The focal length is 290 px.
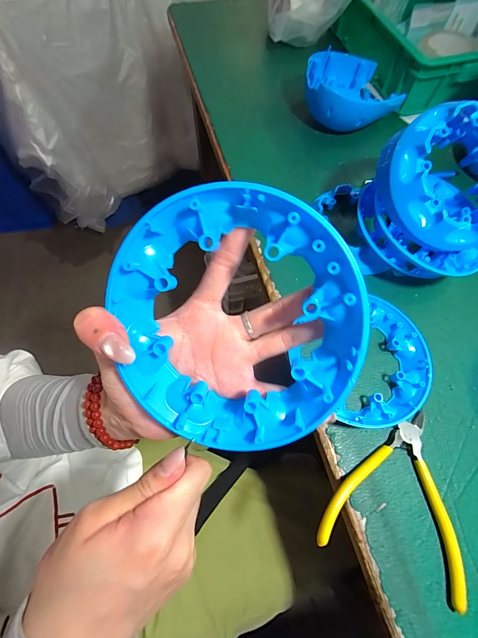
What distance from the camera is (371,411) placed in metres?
0.274

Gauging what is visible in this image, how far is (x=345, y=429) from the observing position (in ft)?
0.919

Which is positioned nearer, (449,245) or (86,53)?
(449,245)

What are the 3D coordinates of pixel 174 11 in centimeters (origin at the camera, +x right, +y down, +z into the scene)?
(-14.5, -68.7, 65.2)

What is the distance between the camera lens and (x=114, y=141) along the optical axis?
1040mm

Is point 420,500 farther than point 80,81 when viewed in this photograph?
No

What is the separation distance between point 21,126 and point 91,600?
3.609 ft

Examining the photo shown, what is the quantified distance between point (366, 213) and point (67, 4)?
969mm

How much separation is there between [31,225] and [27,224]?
0.065 ft

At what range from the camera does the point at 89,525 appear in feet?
0.468

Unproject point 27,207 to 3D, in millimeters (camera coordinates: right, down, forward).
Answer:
(-907, -476, 1251)

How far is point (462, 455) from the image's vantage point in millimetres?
274

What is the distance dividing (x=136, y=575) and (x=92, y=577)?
0.064 feet

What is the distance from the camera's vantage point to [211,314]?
0.179 m

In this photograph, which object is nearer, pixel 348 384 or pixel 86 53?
pixel 348 384

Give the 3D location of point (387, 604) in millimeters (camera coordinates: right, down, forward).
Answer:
(116, 224, 229)

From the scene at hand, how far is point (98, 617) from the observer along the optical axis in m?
0.134

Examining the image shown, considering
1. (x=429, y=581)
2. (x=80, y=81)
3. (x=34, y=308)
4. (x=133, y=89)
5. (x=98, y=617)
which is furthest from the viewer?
(x=34, y=308)

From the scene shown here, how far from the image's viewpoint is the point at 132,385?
0.162 m

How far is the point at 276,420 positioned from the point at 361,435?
154 millimetres

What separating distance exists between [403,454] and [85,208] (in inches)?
44.46

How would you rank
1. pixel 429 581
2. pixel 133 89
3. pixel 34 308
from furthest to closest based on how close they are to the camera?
1. pixel 34 308
2. pixel 133 89
3. pixel 429 581

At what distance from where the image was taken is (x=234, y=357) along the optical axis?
17.8cm
